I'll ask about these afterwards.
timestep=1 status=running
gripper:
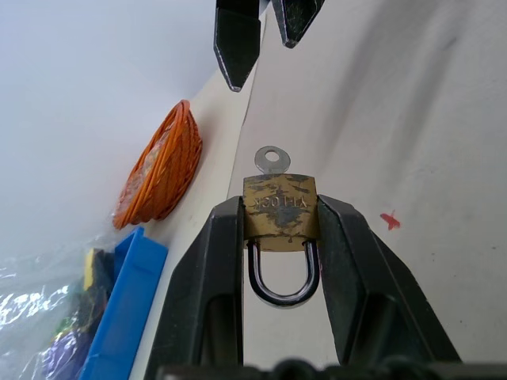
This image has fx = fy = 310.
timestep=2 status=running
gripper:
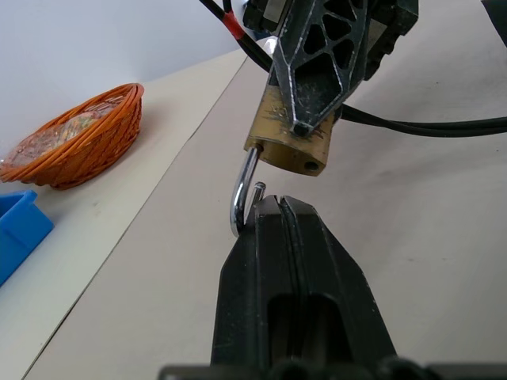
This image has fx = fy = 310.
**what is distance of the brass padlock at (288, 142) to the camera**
8.5 cm from the camera.

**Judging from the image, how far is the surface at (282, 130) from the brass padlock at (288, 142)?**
About 0.4 cm, straight-line.

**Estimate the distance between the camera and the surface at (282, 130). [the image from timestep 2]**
8.6 cm from the camera.

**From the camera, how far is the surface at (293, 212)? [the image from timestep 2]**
8.7 cm or so.

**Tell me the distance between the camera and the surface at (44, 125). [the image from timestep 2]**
I'd say 64.0 cm.

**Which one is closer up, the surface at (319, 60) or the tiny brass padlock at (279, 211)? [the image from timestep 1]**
The tiny brass padlock at (279, 211).

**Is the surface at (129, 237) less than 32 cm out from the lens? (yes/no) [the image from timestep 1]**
No

